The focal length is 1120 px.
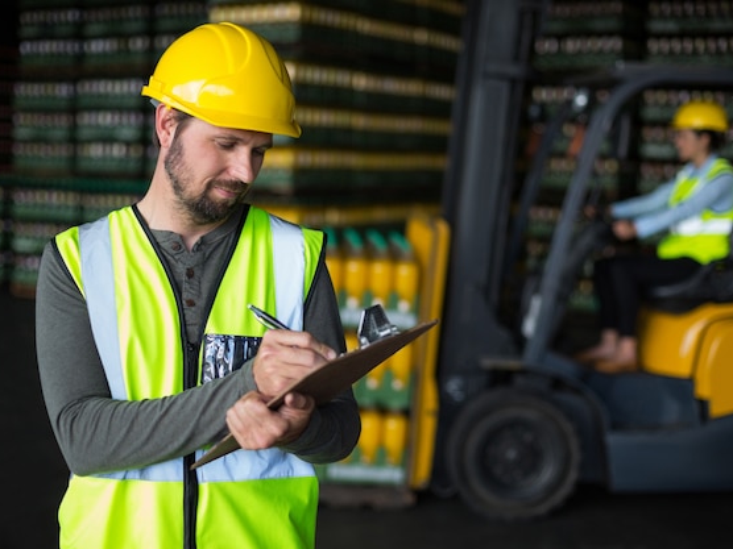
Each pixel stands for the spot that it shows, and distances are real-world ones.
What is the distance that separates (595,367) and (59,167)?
26.0 feet

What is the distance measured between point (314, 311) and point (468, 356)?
3.91m

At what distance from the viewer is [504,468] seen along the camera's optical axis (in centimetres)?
562

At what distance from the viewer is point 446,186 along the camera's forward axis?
6.09m

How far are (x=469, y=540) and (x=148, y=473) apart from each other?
3.70 metres

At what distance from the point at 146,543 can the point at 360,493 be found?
3.95 metres

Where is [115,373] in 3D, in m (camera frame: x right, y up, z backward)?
(-0.41, -0.16, -1.82)

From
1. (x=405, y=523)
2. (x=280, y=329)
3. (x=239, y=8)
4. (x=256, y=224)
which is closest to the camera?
(x=280, y=329)

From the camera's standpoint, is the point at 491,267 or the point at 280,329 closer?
the point at 280,329

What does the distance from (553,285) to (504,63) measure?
1138 mm

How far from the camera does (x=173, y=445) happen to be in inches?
68.9

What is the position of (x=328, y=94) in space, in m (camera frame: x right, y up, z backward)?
(-0.29, 1.41, -8.72)

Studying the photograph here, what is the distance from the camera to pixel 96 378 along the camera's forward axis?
5.92 ft

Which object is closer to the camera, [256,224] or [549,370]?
[256,224]

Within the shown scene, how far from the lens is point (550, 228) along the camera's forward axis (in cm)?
1046

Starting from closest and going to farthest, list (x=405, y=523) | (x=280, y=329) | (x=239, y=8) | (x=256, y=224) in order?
(x=280, y=329), (x=256, y=224), (x=405, y=523), (x=239, y=8)

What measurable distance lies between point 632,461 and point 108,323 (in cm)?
410

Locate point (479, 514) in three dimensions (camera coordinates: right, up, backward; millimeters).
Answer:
(570, -1213, -5656)

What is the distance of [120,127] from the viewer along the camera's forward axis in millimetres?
11573

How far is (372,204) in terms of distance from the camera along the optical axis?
977cm

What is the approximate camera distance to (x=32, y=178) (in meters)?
12.3

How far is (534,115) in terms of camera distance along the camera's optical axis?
17.8ft

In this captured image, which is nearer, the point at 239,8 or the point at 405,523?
the point at 405,523
